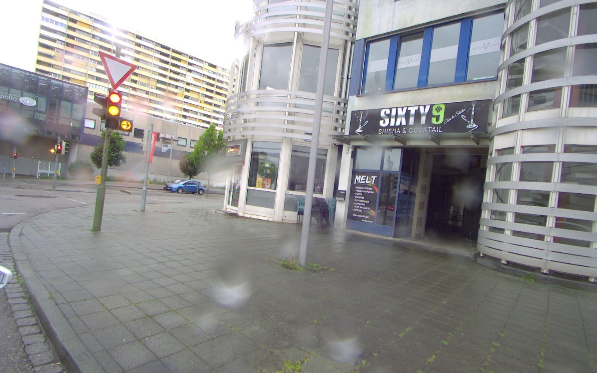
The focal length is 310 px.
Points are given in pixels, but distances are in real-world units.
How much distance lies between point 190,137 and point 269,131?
1949 inches

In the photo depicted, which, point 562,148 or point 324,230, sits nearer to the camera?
point 562,148

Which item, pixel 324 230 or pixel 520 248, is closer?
pixel 520 248

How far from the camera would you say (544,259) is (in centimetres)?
616

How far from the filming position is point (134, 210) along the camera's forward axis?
39.8 ft

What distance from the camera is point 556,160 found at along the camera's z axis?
6.14m

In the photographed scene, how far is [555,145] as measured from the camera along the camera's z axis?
624 centimetres

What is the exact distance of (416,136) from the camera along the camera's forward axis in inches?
396

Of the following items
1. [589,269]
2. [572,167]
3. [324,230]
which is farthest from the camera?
[324,230]

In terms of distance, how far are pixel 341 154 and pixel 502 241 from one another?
7130 mm

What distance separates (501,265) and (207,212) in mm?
11368

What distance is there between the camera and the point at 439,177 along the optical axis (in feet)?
69.3

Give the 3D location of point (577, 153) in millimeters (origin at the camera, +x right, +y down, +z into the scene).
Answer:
(6385, -923, 7054)

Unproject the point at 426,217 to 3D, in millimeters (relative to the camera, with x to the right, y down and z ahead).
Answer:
(5151, 874, 12507)

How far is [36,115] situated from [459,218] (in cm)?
4740

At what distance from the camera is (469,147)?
9.28 metres

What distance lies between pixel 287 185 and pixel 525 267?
8214 millimetres

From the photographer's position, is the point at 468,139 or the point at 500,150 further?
the point at 468,139

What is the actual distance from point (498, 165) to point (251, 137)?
9.08m

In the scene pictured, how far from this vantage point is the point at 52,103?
4313 cm

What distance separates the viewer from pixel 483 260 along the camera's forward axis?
7.27 meters

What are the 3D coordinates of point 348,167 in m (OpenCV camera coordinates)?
(1.84, -1.01, 11.67)

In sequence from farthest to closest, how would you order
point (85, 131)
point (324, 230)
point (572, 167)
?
point (85, 131), point (324, 230), point (572, 167)
